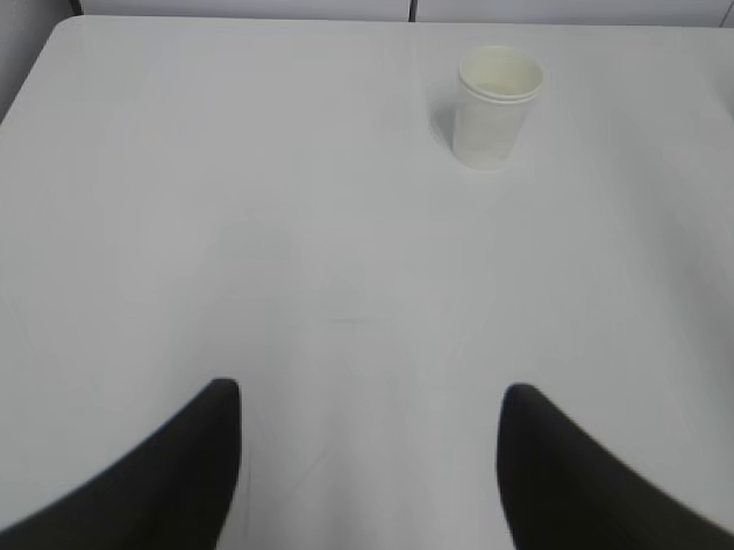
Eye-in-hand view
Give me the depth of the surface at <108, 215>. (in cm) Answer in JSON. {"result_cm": 47.4}
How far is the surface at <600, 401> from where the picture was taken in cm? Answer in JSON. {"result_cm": 38.6}
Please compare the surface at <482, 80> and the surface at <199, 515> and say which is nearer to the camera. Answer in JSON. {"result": "surface at <199, 515>"}
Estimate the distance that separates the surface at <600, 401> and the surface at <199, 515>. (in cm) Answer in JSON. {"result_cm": 34.8}
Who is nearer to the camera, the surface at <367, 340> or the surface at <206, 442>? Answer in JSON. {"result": "surface at <206, 442>"}
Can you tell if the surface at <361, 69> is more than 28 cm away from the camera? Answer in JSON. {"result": true}
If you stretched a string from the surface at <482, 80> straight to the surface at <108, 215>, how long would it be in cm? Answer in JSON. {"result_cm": 33.3}
